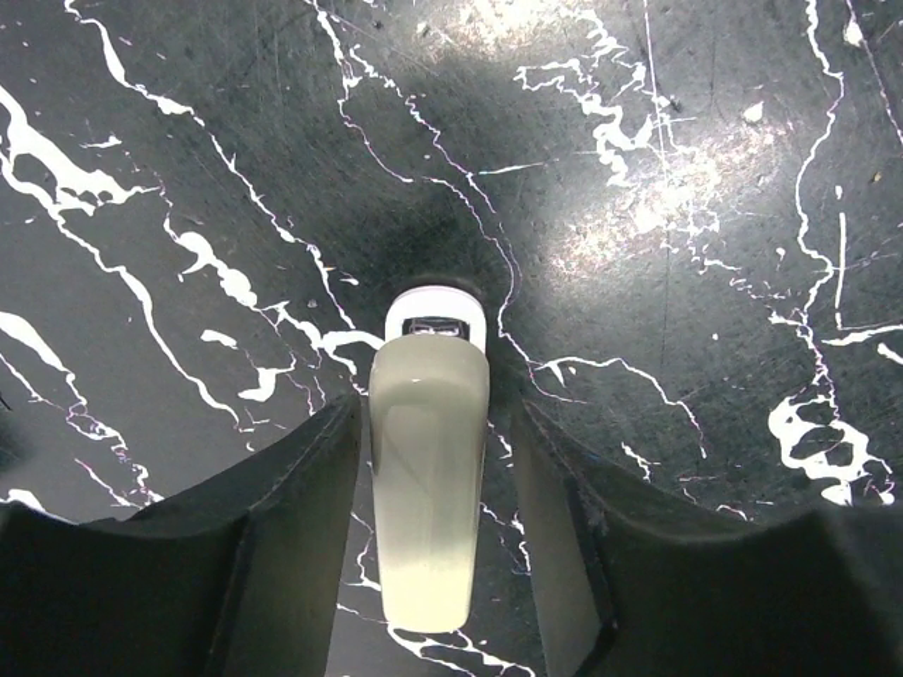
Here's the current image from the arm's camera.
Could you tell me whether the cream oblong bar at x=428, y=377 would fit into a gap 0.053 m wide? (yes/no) Yes
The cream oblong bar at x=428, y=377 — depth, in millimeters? 121
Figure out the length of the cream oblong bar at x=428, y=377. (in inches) 4
